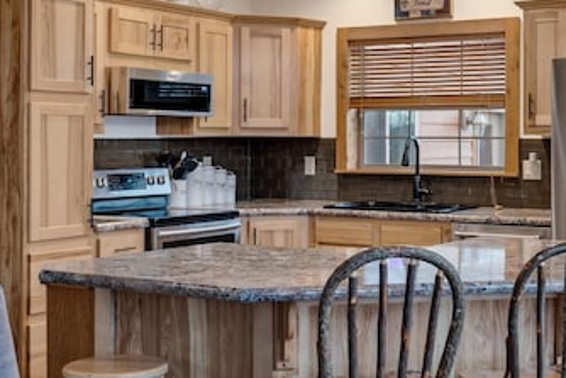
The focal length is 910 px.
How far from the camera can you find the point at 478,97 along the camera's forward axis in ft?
19.2

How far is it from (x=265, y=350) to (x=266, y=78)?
3.67 meters

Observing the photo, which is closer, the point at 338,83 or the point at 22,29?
the point at 22,29

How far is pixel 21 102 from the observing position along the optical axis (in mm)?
4489

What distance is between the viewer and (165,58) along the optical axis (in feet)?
18.1

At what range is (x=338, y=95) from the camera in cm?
635

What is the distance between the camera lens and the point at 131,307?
292 centimetres

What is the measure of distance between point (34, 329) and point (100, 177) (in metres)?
1.10

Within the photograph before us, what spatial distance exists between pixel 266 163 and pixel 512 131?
1.91 metres

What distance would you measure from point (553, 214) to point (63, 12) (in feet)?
8.88

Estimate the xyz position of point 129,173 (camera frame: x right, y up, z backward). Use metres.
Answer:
(-0.91, 0.10, -5.55)

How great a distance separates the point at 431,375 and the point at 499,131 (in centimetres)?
339

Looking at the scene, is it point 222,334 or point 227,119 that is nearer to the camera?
point 222,334

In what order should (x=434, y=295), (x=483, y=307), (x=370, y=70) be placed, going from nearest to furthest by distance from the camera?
(x=434, y=295), (x=483, y=307), (x=370, y=70)

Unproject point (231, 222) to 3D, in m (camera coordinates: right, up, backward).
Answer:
(-0.31, -0.20, -5.61)

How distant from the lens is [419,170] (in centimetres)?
607

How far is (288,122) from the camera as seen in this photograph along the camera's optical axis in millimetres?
6232

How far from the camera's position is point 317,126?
6.42 meters

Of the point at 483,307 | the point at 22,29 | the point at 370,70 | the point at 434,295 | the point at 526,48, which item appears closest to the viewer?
the point at 434,295

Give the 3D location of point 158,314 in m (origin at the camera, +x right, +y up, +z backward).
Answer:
(-0.38, -0.38, -2.86)

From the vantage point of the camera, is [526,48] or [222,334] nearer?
[222,334]

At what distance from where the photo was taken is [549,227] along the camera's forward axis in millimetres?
4997

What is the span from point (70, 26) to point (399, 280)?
2723 mm
